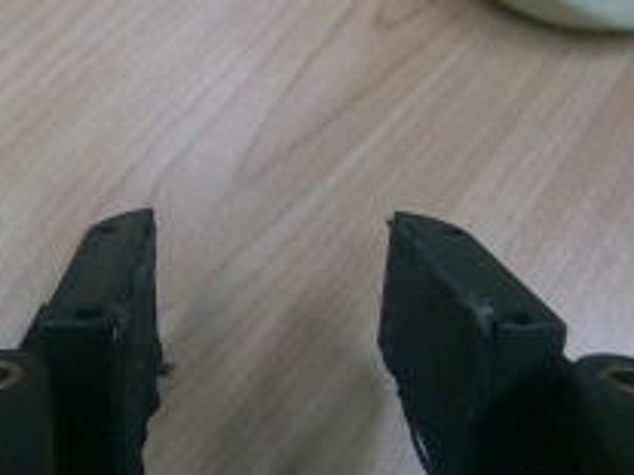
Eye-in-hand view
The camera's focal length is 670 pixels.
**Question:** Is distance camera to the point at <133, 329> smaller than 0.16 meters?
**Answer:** yes

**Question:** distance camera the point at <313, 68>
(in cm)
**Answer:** 14.3 centimeters

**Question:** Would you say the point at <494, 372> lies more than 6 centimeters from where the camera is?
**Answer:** yes

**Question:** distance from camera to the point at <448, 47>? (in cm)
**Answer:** 15.0 centimeters

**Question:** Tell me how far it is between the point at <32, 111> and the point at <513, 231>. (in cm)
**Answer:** 9.7 centimeters

